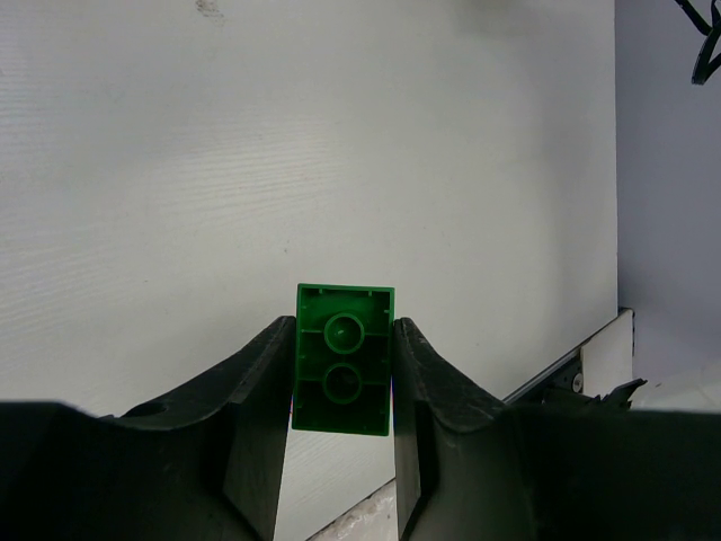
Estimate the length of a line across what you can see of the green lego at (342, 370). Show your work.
Actual size ≈ 4.5 cm
Edges: (340, 432), (346, 286)
Apparent size = √((346 - 340)² + (432 - 286)²) = 146 px
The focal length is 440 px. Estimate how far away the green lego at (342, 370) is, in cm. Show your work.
Depth = focal length · actual size / apparent size = 440 · 4.5 / 146 = 13.6 cm
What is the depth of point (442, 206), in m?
0.455
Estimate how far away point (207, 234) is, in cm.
31.1
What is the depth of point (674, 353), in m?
0.744
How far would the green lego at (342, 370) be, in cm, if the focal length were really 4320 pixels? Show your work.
Depth = focal length · actual size / apparent size = 4320 · 4.5 / 146 = 133.2 cm
